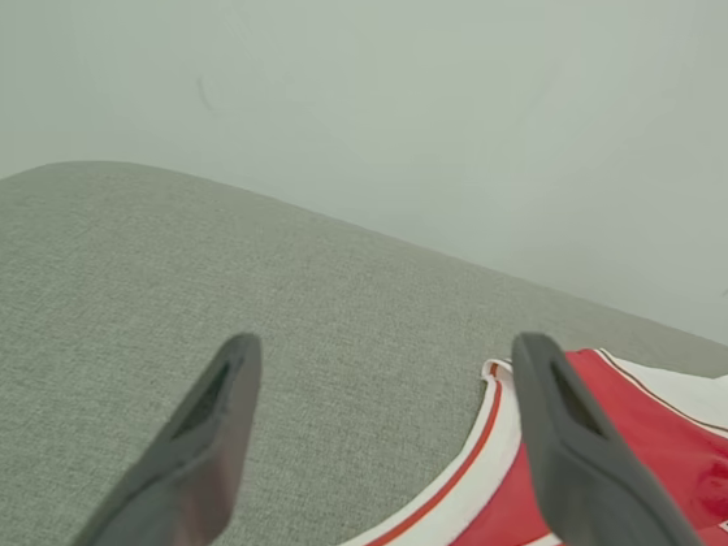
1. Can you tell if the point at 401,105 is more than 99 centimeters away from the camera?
no
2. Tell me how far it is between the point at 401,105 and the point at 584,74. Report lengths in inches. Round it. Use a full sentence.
Measured in 3D, the distance from the point at 401,105 to the point at 584,74 is 6 inches.
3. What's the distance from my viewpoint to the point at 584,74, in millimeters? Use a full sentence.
The z-distance from the camera to the point at 584,74 is 556 millimeters.
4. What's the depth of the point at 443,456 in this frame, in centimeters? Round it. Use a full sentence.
In this image, the depth of the point at 443,456 is roughly 25 centimeters.
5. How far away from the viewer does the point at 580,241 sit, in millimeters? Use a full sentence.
The camera is separated from the point at 580,241 by 613 millimeters.
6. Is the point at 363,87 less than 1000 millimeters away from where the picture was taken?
yes
